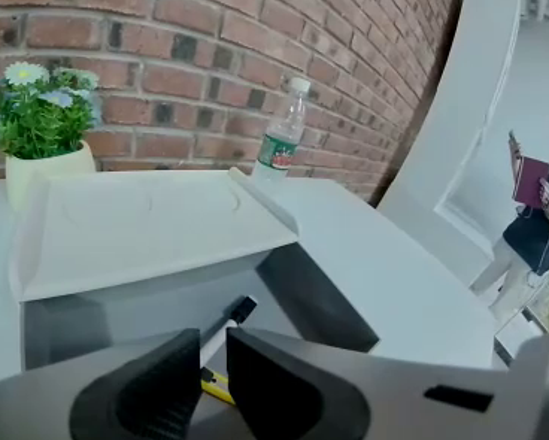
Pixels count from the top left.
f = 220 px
<question>is the camera less than 16cm away from the spot at pixel (197, 294)
Answer yes or no.</question>
<answer>No.</answer>
<question>Quick one: depth of the spot at pixel (211, 296)?</question>
<answer>The depth is 20.7cm.</answer>
<question>What's farther from the viewpoint: the spot at pixel (287, 102) or the spot at pixel (38, 149)?</question>
<answer>That would be the spot at pixel (287, 102).</answer>
<question>Compute the depth of the spot at pixel (60, 263) in camera coordinates.</question>
<answer>9.7cm or so.</answer>
<question>Tell me how far into the scene the spot at pixel (66, 64) sits, measured from the camera.</question>
<answer>That's 19.0cm.</answer>
<question>Please verify whether the lens is less than 10cm from the spot at pixel (236, 218). Answer yes or no.</question>
<answer>No.</answer>
